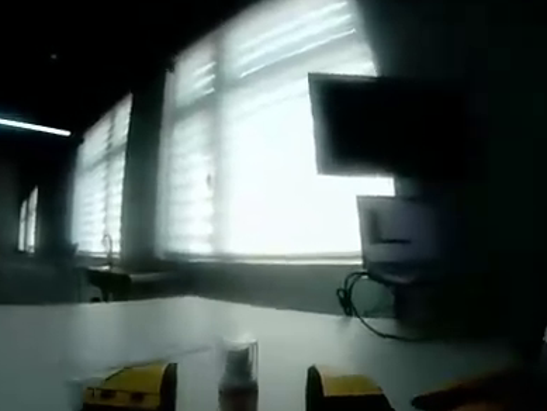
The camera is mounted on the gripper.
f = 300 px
Tell me the distance between the small pump bottle at x=238, y=406 and the spot at x=71, y=151. Round it. Reply in plain English.
Answer: As the crow flies, the small pump bottle at x=238, y=406 to the spot at x=71, y=151 is 5.0m.
distance from camera to the monitor at x=380, y=124? Round it. Reply in plain English.
Answer: From the viewpoint of this photo, the monitor at x=380, y=124 is 1.0m away.
What's the camera's distance to the small pump bottle at x=238, y=406? Round it. Reply in plain English.
Answer: The distance between the lens and the small pump bottle at x=238, y=406 is 0.2m.
I'm trying to figure out how much farther back the spot at x=71, y=151 is than the spot at x=139, y=200. Any idea? Round it. Reply in plain English.
Answer: Measured from the camera, the spot at x=71, y=151 sits behind the spot at x=139, y=200 by 1.5m.
